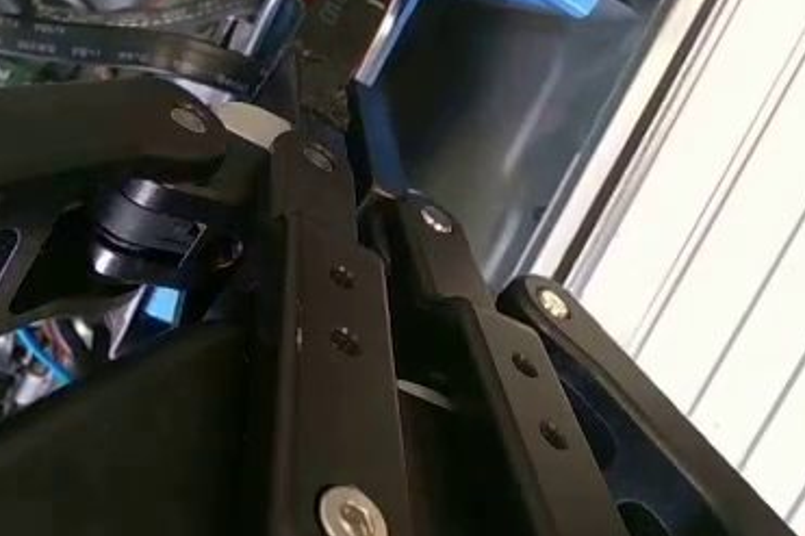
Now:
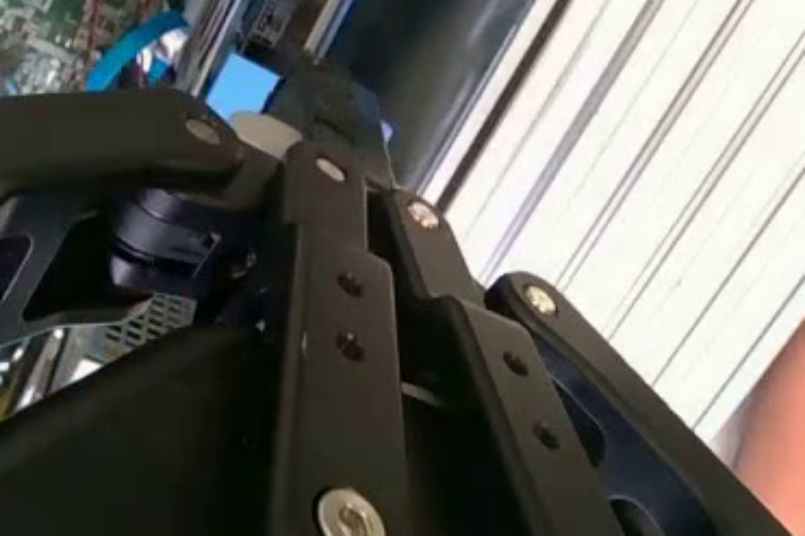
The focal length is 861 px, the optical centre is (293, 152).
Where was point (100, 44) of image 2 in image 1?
hidden
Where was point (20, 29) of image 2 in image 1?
out of view
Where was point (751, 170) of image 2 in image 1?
[789, 291]
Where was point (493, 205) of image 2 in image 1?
hidden
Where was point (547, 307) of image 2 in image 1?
on the gripper
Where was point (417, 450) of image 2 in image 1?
on the gripper
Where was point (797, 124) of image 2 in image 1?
out of view
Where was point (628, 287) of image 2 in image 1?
hidden
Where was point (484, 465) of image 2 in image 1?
on the gripper
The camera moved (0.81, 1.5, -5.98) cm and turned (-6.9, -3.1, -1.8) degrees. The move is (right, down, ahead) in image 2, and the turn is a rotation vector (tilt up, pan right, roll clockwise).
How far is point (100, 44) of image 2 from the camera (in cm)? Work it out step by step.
Same point in image 1: hidden, so can't triangulate
Depth by eye: about 35.8 cm
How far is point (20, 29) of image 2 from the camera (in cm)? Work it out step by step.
Same point in image 1: out of view, so can't triangulate
Depth by eye: about 35.4 cm
